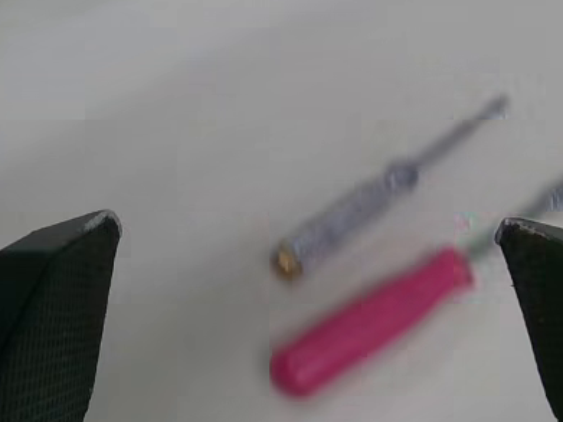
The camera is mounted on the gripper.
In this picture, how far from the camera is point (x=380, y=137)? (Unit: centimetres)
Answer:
Estimated at 24.5 cm.
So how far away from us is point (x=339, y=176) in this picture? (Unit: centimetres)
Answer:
Close to 23.8 cm.
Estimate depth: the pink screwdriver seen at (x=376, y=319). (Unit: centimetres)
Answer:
The depth is 21.6 cm.
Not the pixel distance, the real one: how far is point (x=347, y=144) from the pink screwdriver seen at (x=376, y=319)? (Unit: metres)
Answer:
0.074 m or so.
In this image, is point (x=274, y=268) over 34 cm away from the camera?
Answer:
no
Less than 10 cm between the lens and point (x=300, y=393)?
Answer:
no
